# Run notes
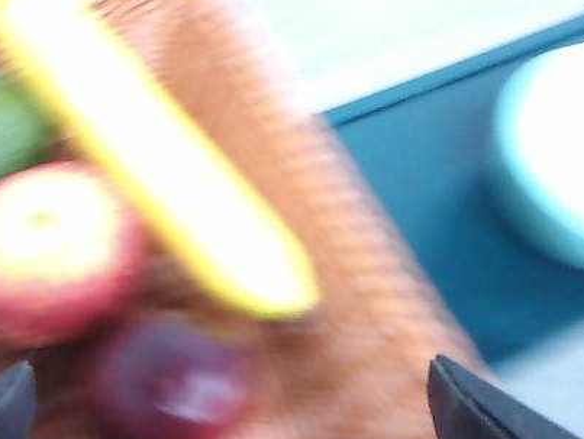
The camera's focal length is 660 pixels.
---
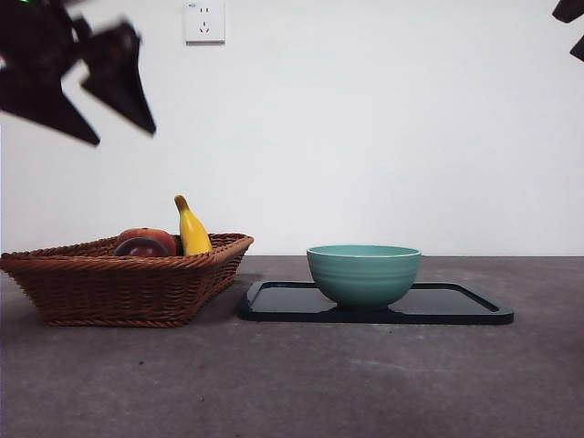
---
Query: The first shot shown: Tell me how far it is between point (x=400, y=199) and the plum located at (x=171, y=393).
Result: roughly 6.9 inches
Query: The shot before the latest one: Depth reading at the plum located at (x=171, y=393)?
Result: roughly 8.6 inches
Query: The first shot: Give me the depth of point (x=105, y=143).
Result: roughly 10.9 inches
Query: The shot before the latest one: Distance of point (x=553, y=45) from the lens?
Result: roughly 16.3 inches
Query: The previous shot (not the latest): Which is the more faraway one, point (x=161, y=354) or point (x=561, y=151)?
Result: point (x=561, y=151)
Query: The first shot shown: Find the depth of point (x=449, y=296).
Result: roughly 12.7 inches
